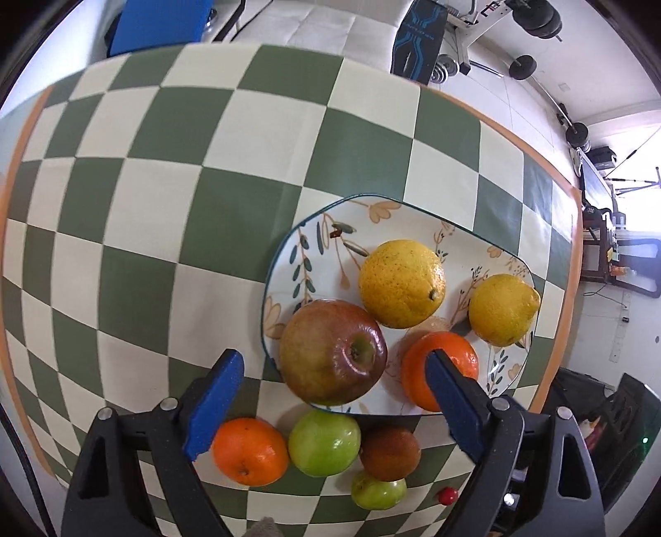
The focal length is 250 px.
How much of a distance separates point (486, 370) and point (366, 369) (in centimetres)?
18.1

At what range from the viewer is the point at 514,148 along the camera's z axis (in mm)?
223

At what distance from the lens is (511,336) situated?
16.5 cm

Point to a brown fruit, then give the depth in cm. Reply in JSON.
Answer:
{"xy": [391, 452], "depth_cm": 17.2}

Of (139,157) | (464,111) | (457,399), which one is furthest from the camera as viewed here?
(464,111)

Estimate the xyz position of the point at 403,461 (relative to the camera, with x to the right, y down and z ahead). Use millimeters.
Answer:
(60, 152, 168)

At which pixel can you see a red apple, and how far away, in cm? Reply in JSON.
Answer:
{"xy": [333, 351], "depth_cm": 13.0}

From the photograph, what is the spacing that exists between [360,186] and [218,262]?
0.406 feet

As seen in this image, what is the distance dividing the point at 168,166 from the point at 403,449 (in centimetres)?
30.1

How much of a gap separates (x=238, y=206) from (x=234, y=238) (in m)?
0.024

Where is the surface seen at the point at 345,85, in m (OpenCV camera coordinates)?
(0.011, -0.174, 0.177)

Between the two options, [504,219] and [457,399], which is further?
[504,219]

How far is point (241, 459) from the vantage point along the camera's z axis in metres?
0.143

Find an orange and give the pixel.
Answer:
(417, 372)

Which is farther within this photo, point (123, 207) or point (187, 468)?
point (123, 207)

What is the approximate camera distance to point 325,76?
0.173 m

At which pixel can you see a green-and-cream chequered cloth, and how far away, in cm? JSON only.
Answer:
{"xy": [165, 207], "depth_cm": 15.9}

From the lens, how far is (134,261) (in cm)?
15.7

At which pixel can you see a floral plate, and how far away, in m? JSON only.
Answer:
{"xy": [322, 231], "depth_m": 0.166}

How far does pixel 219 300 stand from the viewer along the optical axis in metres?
0.176

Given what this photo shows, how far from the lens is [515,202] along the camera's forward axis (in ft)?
0.750

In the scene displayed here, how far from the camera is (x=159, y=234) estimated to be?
0.160m
